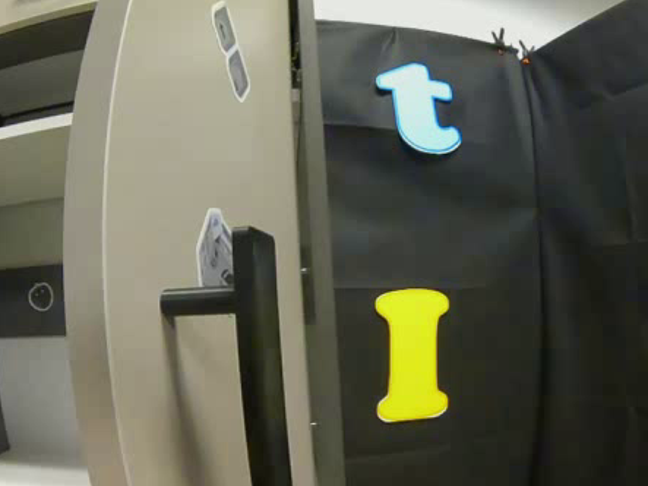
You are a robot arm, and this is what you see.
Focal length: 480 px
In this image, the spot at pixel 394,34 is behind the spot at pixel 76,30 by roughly 72cm.
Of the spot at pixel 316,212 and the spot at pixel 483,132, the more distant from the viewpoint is the spot at pixel 483,132.
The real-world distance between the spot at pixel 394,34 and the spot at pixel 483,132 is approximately 39cm.
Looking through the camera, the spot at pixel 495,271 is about 106cm away.
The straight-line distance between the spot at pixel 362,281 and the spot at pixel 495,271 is 33cm.
